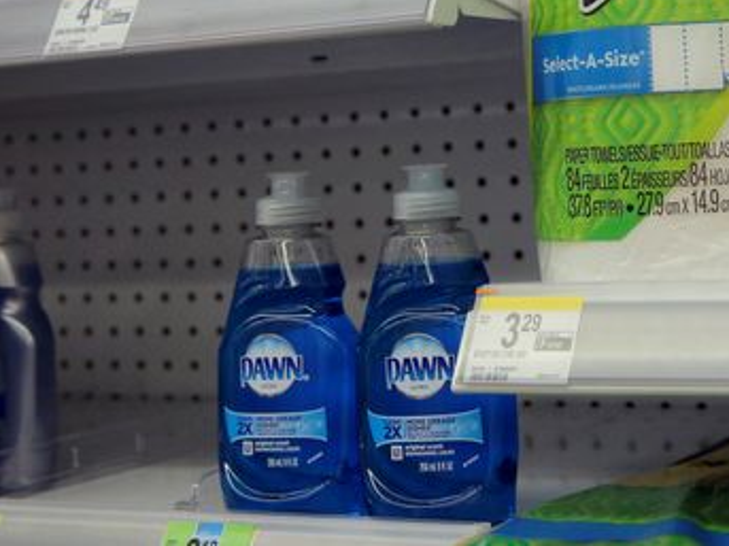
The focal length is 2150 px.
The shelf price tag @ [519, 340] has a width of 5.7 cm.
